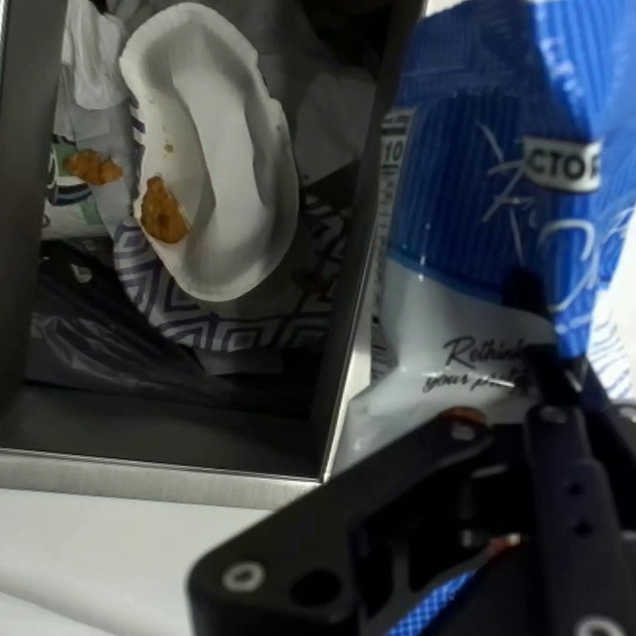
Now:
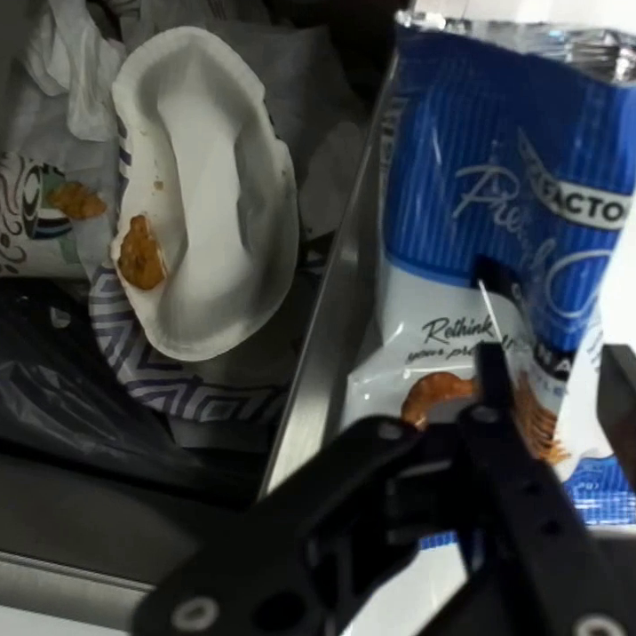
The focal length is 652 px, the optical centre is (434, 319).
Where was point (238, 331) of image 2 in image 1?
[257, 272]
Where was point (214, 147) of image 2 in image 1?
[228, 114]
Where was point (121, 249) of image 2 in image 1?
[142, 208]
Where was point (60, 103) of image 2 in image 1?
[66, 77]
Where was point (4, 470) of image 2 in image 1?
[108, 406]
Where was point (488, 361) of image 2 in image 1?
moved
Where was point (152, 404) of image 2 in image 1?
[183, 341]
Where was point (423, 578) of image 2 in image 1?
hidden
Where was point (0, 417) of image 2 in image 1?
[52, 366]
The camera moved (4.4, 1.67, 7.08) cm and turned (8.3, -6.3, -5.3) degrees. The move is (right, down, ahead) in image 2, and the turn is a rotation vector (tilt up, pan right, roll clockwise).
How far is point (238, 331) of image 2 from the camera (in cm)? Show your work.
Match in image 1: (257, 272)
Lens distortion: small
With the camera's turn undone = (257, 272) rotated by (-8.3, 6.3, 5.3) degrees = (333, 354)
Shift in x = 333 - 238 = 95 px
Pixels from centre = 333 - 434 = -101 px
Depth = (focal length * move right - pixels from centre * move ahead) / shift = (652 * 4.4 - (-101) * 7.08) / 95 = (2868.8 - (-715.08)) / 95 = 3583.88 / 95 = 37.7 cm
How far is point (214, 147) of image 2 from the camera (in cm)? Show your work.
Match in image 1: (228, 114)
Lens distortion: small
With the camera's turn undone = (228, 114) rotated by (-8.3, 6.3, 5.3) degrees = (324, 204)
Shift in x = 324 - 214 = 110 px
Pixels from centre = 324 - 434 = -110 px
Depth = (focal length * move right - pixels from centre * move ahead) / shift = (652 * 4.4 - (-110) * 7.08) / 110 = (2868.8 - (-778.8)) / 110 = 3647.6 / 110 = 33.2 cm
